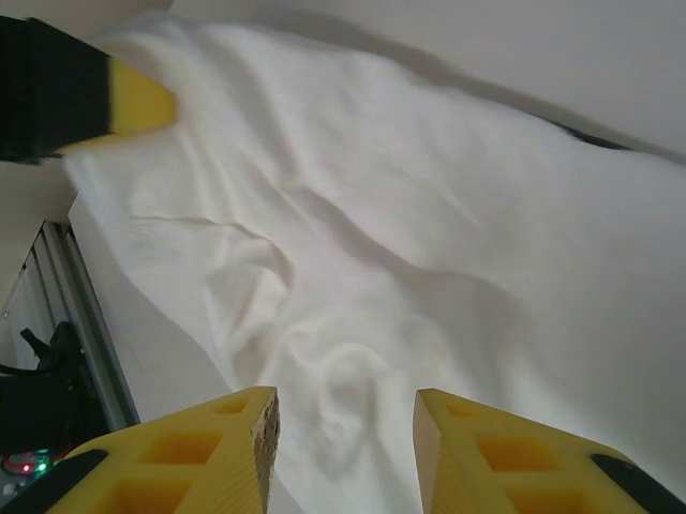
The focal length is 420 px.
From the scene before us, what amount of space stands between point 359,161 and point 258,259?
7.8 centimetres

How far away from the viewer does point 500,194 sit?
17.9 centimetres

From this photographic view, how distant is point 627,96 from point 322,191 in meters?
0.138

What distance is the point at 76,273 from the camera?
1.588 feet

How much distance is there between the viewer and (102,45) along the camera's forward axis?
0.224m

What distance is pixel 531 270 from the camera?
0.164 metres

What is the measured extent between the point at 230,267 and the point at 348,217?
0.075 metres

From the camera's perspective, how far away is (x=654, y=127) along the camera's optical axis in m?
0.150

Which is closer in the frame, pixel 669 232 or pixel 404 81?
pixel 669 232

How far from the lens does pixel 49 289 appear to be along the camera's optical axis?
1.642ft

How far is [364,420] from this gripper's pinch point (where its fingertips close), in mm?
106

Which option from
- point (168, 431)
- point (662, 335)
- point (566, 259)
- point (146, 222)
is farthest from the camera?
point (146, 222)

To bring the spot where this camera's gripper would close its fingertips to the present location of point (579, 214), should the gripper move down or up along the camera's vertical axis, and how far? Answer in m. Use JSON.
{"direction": "up", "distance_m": 0.050}

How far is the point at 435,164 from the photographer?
200 mm

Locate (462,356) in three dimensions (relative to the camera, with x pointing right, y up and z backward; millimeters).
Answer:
(50, -41, -173)

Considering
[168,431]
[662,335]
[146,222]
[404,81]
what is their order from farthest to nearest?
[146,222] > [404,81] > [662,335] > [168,431]

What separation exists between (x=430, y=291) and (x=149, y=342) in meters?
0.242

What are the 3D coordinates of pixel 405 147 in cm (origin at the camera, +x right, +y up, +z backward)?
(3.2, 5.4, -20.7)

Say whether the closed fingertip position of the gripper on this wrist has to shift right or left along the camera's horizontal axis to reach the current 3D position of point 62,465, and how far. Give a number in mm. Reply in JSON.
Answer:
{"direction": "left", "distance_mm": 42}

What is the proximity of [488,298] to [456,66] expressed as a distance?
0.386 ft

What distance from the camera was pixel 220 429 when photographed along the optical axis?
7.1cm

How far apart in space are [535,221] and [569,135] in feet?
0.121

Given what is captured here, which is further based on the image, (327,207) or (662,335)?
(327,207)

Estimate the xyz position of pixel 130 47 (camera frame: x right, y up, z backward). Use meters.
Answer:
(-0.111, 0.110, -0.220)

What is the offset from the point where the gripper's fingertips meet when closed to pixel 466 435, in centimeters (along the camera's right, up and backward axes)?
(2.0, 0.4, 2.4)

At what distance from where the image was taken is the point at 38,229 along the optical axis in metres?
0.573

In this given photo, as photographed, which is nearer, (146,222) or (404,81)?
(404,81)
